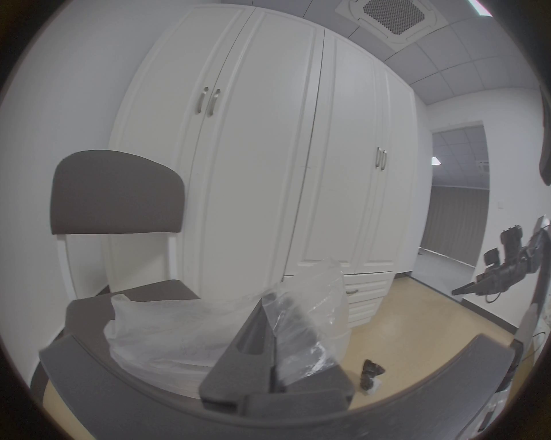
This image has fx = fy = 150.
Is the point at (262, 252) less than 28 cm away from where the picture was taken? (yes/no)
no
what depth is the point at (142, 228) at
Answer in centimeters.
Estimated at 32.5 cm.
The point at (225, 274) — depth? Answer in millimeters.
540 mm.
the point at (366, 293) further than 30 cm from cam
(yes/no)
yes
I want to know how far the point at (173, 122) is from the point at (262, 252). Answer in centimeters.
Close to 58.0 cm.
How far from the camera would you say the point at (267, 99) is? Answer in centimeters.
The camera is 45.8 cm from the point at (267, 99).
